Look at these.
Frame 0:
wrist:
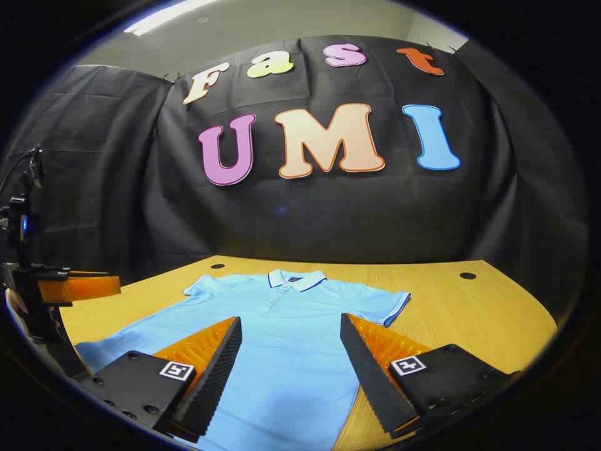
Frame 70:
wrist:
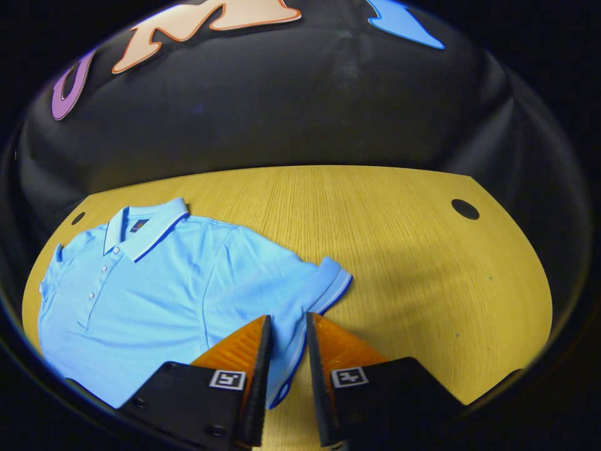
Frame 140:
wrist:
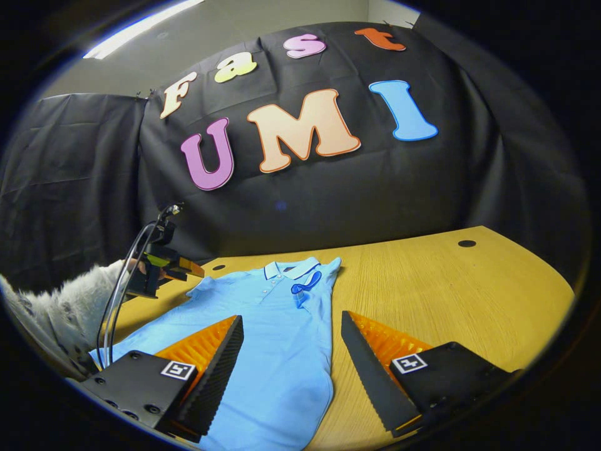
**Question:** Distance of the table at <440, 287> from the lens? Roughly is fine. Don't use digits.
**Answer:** Twenty-nine centimetres

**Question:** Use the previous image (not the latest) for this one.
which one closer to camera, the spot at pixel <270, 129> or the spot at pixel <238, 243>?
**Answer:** The spot at pixel <238, 243>

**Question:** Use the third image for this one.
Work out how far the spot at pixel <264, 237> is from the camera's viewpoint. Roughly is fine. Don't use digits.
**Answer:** Seventy-seven centimetres

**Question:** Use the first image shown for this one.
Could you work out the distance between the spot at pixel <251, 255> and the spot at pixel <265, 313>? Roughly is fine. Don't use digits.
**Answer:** Forty-four centimetres

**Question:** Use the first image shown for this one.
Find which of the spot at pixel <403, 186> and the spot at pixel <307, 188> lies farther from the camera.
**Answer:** The spot at pixel <307, 188>

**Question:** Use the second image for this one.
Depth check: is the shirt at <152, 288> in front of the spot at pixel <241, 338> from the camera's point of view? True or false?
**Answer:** False

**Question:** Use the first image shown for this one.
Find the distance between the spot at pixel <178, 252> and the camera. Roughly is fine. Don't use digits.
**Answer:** Eighty-one centimetres

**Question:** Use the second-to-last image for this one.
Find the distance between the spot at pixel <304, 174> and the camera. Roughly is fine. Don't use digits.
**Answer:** Thirty-three centimetres

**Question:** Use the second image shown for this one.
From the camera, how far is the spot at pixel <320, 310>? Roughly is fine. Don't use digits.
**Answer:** Fifteen centimetres

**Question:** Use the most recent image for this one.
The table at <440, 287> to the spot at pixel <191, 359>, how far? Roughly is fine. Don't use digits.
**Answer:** Thirty-nine centimetres

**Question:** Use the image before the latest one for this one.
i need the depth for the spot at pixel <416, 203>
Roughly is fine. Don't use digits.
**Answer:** Twenty-six centimetres

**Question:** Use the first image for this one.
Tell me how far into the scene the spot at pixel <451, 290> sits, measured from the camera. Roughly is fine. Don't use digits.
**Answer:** Thirty-six centimetres

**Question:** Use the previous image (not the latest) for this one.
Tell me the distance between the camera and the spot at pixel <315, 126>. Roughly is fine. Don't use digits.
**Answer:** Thirty centimetres

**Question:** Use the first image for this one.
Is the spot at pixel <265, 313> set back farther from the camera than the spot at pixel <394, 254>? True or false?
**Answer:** False

